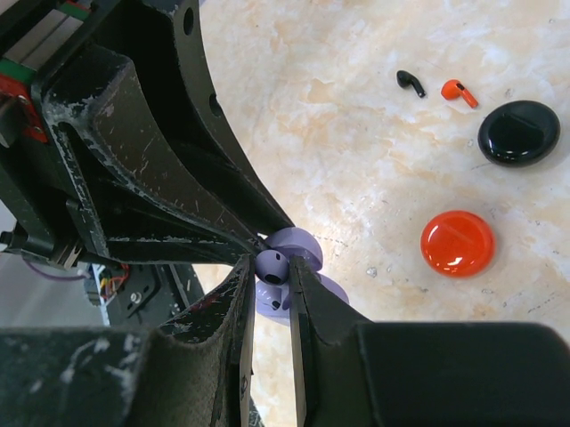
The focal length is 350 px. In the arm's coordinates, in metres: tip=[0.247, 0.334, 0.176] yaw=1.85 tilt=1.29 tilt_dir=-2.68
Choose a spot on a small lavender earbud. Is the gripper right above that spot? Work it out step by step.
Small lavender earbud: at (272, 264)
Where the gripper would land: (276, 263)
Offset right in the picture ~ 0.004 m
Offset up in the picture ~ -0.003 m
Picture right, in the arm's axes = (cos(yaw), sin(yaw)) = (cos(1.85), sin(1.85)) = (-0.276, 0.961)
Picture up, in the arm's axes = (-sin(yaw), cos(yaw)) = (-0.961, -0.276)
Move = offset right * picture right + offset up * picture up = 0.004 * (-0.276, 0.961) + (-0.003) * (-0.961, -0.276) = (0.002, 0.005) m
Target = tip + move = (0.247, 0.334) + (0.002, 0.005) = (0.249, 0.339) m
Length of the move = sqrt(0.002**2 + 0.005**2) = 0.005 m
Lined up (within 0.02 m)? 0.005 < 0.02, so yes
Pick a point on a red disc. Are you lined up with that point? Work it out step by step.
Red disc: at (457, 243)
Where the gripper would land: (276, 263)
Offset right in the picture ~ 0.060 m
Offset up in the picture ~ 0.035 m
Picture right, in the arm's axes = (cos(yaw), sin(yaw)) = (cos(1.85), sin(1.85)) = (-0.276, 0.961)
Picture up, in the arm's axes = (-sin(yaw), cos(yaw)) = (-0.961, -0.276)
Move = offset right * picture right + offset up * picture up = 0.060 * (-0.276, 0.961) + 0.035 * (-0.961, -0.276) = (-0.050, 0.048) m
Target = tip + move = (0.247, 0.334) + (-0.050, 0.048) = (0.197, 0.382) m
Length of the move = sqrt((-0.050)**2 + 0.048**2) = 0.069 m
Lined up (within 0.02 m)? 0.069 >= 0.02, so no
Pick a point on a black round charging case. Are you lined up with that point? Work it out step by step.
Black round charging case: at (518, 132)
Where the gripper would land: (276, 263)
Offset right in the picture ~ 0.112 m
Offset up in the picture ~ 0.106 m
Picture right, in the arm's axes = (cos(yaw), sin(yaw)) = (cos(1.85), sin(1.85)) = (-0.276, 0.961)
Picture up, in the arm's axes = (-sin(yaw), cos(yaw)) = (-0.961, -0.276)
Move = offset right * picture right + offset up * picture up = 0.112 * (-0.276, 0.961) + 0.106 * (-0.961, -0.276) = (-0.133, 0.078) m
Target = tip + move = (0.247, 0.334) + (-0.133, 0.078) = (0.114, 0.412) m
Length of the move = sqrt((-0.133)**2 + 0.078**2) = 0.154 m
Lined up (within 0.02 m)? 0.154 >= 0.02, so no
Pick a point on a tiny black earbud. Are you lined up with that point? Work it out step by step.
Tiny black earbud: at (411, 83)
Where the gripper would land: (276, 263)
Offset right in the picture ~ 0.046 m
Offset up in the picture ~ 0.190 m
Picture right, in the arm's axes = (cos(yaw), sin(yaw)) = (cos(1.85), sin(1.85)) = (-0.276, 0.961)
Picture up, in the arm's axes = (-sin(yaw), cos(yaw)) = (-0.961, -0.276)
Move = offset right * picture right + offset up * picture up = 0.046 * (-0.276, 0.961) + 0.190 * (-0.961, -0.276) = (-0.195, -0.008) m
Target = tip + move = (0.247, 0.334) + (-0.195, -0.008) = (0.052, 0.326) m
Length of the move = sqrt((-0.195)**2 + (-0.008)**2) = 0.195 m
Lined up (within 0.02 m)? 0.195 >= 0.02, so no
